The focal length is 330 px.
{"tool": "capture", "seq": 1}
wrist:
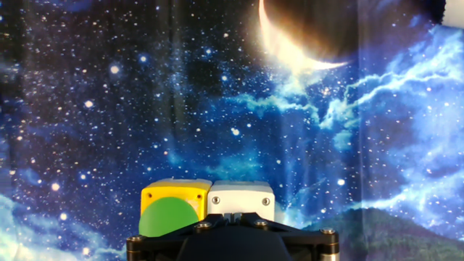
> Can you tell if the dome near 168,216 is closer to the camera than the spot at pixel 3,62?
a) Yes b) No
a
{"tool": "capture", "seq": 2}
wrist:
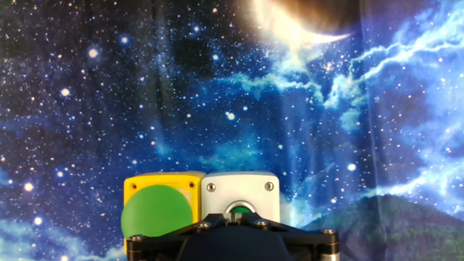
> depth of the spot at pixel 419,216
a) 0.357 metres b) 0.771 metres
a
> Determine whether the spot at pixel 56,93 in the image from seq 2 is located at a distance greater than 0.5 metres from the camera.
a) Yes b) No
b
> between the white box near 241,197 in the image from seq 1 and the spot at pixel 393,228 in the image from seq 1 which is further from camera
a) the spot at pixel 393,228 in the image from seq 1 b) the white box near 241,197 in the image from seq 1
a
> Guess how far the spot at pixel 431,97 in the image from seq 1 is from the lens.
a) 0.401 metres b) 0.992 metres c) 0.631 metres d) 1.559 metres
a
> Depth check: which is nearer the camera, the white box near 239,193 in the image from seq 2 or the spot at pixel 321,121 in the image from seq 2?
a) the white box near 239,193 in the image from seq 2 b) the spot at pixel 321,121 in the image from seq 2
a
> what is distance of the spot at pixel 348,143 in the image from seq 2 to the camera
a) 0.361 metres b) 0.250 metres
a
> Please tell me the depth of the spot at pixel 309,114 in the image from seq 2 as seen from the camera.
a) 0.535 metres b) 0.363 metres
b
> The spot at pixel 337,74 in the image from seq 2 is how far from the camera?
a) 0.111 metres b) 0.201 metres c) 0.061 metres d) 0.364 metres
d
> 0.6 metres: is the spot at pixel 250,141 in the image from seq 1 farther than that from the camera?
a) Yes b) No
b
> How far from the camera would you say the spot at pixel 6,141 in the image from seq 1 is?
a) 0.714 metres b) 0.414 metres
b
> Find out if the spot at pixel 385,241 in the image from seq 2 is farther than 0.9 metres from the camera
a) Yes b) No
b
